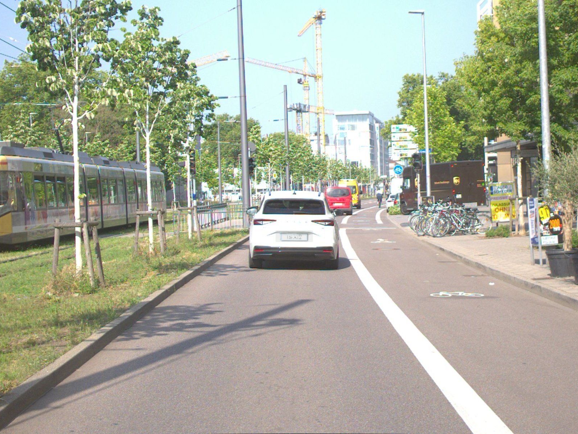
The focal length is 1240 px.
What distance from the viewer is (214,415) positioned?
341 inches

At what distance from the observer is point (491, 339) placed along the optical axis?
1310cm

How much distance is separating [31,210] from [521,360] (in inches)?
1178

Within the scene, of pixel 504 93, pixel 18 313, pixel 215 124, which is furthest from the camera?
pixel 215 124

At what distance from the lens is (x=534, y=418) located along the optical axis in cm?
851

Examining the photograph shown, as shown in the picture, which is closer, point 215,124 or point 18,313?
point 18,313

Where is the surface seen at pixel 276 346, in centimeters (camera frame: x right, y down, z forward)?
(-12, 129, 1247)

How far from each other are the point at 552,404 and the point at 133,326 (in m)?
6.03

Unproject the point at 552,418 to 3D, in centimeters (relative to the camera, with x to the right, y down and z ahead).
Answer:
(181, 138, 849)

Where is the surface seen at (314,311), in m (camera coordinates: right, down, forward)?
(0.33, 1.23, 16.15)

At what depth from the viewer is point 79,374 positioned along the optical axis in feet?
34.1

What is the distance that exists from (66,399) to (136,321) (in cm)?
475

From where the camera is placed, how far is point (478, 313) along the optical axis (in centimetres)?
1611

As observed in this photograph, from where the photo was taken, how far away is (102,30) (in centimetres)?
1920

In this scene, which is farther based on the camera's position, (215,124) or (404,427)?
(215,124)

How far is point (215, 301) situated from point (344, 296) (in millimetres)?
2161

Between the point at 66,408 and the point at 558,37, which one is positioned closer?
the point at 66,408

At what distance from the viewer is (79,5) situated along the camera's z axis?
741 inches

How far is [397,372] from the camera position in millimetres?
10726

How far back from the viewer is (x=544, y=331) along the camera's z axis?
1383 centimetres

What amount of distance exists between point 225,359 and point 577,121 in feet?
85.5

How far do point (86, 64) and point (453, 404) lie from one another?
37.8ft

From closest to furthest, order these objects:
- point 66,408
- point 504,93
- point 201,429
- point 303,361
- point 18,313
point 201,429 → point 66,408 → point 303,361 → point 18,313 → point 504,93
